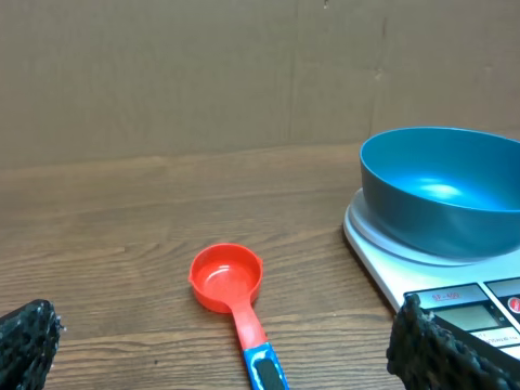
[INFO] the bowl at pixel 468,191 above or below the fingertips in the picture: Above
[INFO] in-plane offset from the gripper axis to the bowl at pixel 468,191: Right: 25 cm, down: 9 cm
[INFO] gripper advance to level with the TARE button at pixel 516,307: 14 cm
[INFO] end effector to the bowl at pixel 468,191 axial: 26 cm
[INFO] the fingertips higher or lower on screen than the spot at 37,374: Higher
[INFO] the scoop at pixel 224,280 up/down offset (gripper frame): Down: 14 cm
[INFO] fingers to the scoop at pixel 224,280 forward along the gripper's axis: 18 cm
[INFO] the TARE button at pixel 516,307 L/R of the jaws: Right
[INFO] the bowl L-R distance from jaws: Right: 25 cm
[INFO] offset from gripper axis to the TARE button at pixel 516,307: Right: 23 cm, down: 13 cm
